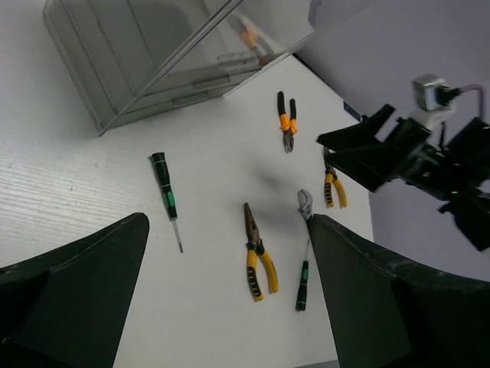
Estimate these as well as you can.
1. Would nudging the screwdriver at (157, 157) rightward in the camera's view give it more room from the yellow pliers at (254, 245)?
no
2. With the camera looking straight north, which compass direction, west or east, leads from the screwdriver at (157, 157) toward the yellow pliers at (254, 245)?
east
